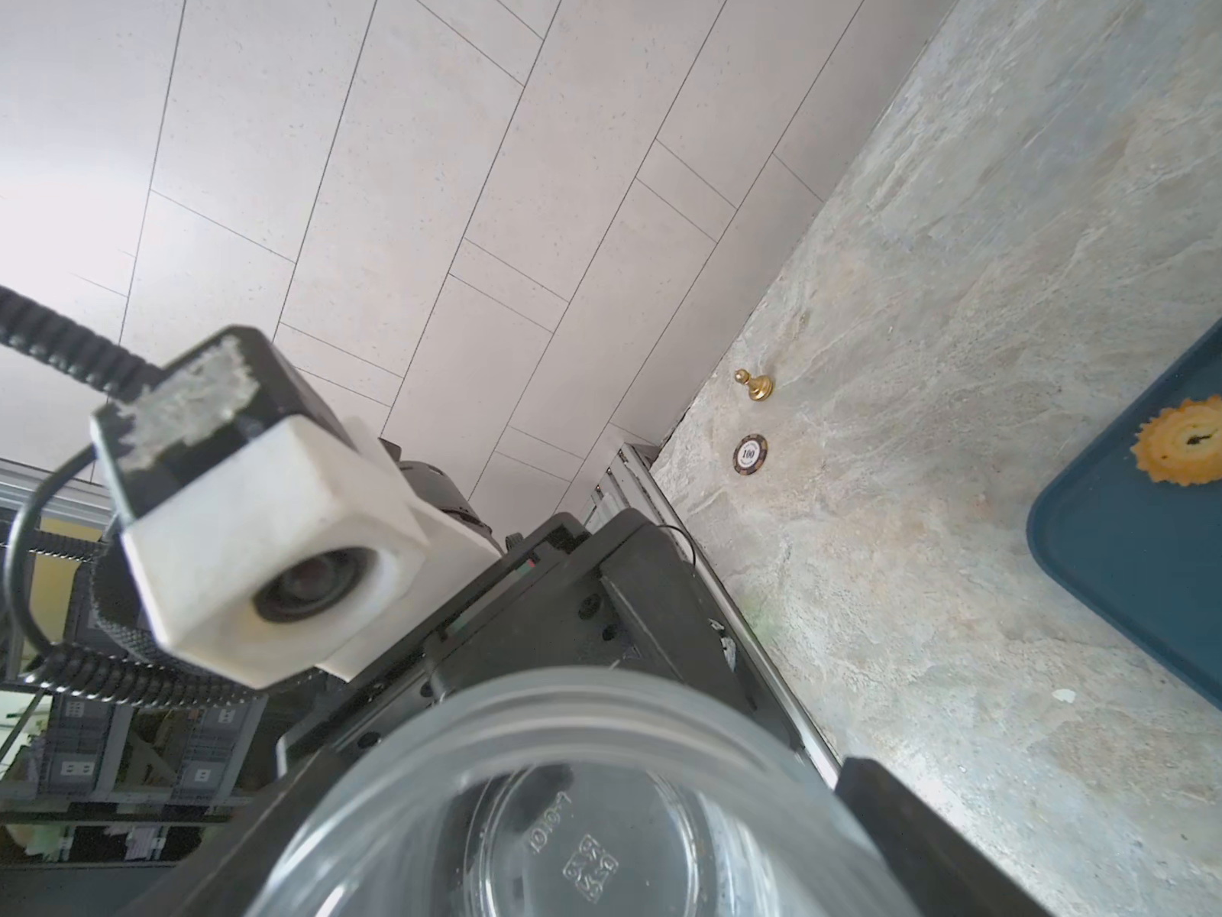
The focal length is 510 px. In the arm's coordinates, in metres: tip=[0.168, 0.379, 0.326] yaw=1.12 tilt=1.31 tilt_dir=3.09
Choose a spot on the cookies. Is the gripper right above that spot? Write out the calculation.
Cookies: at (1195, 441)
Going straight down, the gripper lands at: (1144, 854)
Error right in the image ≈ 0.099 m
Error up in the image ≈ 0.155 m
Image right, in the arm's axes = (cos(yaw), sin(yaw)) = (cos(1.12), sin(1.12)) = (0.436, 0.900)
Image up, in the arm's axes = (-sin(yaw), cos(yaw)) = (-0.900, 0.436)
Move = error right × image right + error up × image up = 0.099 × (0.436, 0.900) + 0.155 × (-0.900, 0.436) = (-0.096, 0.157) m
Goal = tip + move = (0.168, 0.379) + (-0.096, 0.157) = (0.072, 0.536) m
Distance to move = √((-0.096)² + 0.157²) = 0.184 m
Lined up (within 0.02 m)? 0.184 ≥ 0.02, so no
